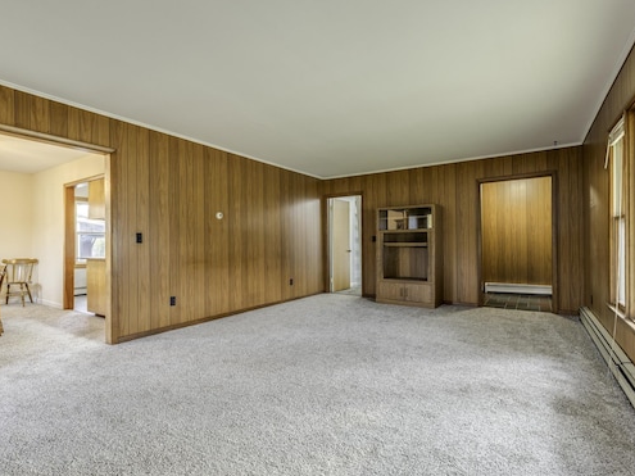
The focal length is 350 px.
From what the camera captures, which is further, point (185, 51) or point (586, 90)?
point (586, 90)

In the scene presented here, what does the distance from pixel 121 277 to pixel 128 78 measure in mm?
1992

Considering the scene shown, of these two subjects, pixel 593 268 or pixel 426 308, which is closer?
pixel 593 268

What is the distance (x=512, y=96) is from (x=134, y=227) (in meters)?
4.06

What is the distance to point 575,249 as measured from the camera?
491cm

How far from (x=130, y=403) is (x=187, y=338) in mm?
1562

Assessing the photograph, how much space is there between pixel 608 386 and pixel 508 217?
17.2ft

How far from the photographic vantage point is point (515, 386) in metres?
2.51

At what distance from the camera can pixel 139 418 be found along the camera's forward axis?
79.9 inches

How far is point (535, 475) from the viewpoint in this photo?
5.13 feet

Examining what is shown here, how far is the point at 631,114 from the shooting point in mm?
2630

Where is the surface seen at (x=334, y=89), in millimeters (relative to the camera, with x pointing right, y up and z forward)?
(138, 1308, 3083)

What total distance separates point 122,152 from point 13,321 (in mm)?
3080

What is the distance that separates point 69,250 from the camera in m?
5.63

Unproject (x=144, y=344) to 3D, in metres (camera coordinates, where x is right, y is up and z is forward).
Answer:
(-1.81, -1.11, 3.53)

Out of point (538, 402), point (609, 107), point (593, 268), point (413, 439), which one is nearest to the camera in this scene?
point (413, 439)

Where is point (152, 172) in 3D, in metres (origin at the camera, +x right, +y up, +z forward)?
(-1.93, 0.76, 3.97)

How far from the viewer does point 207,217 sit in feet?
15.2

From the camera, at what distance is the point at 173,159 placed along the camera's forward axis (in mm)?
4209

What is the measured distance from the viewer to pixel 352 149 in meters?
5.06

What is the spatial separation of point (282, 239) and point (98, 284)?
2888 millimetres

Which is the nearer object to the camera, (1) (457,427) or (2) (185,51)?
(1) (457,427)

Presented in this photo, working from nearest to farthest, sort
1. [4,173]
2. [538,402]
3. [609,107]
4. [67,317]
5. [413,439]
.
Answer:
1. [413,439]
2. [538,402]
3. [609,107]
4. [67,317]
5. [4,173]
